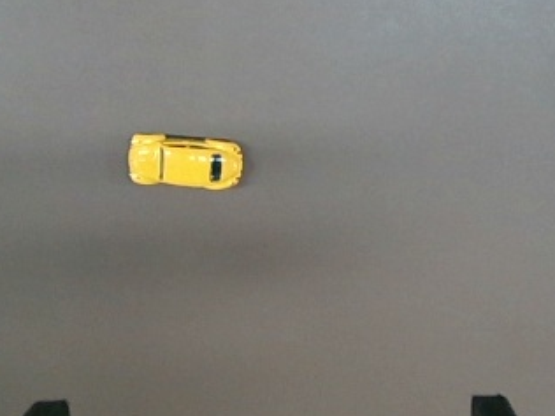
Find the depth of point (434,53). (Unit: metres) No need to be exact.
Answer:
About 0.60 metres.
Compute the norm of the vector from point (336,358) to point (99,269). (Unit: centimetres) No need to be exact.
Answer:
About 25 centimetres.
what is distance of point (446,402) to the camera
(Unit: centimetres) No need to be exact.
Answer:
About 68 centimetres.
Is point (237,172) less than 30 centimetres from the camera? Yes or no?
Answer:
No.
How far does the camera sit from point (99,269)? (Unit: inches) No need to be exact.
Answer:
About 27 inches.
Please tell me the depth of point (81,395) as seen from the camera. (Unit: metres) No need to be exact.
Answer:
About 0.72 metres.
